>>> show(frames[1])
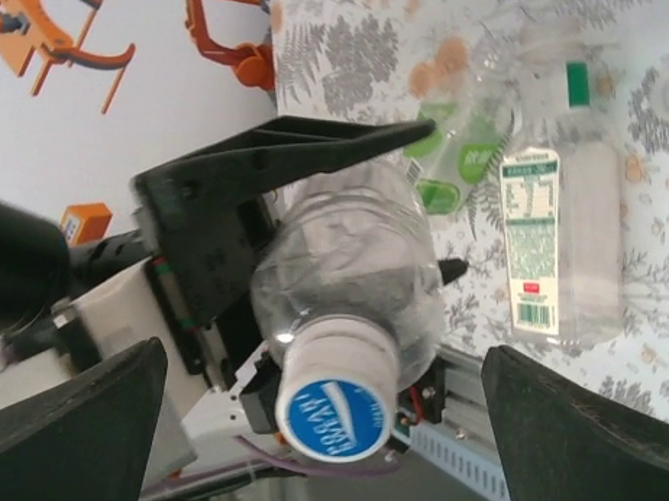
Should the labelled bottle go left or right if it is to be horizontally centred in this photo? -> Left
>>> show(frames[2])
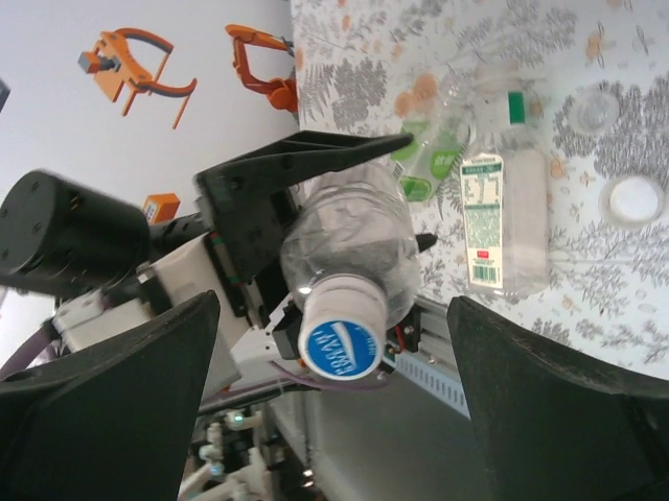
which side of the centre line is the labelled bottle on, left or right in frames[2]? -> Right
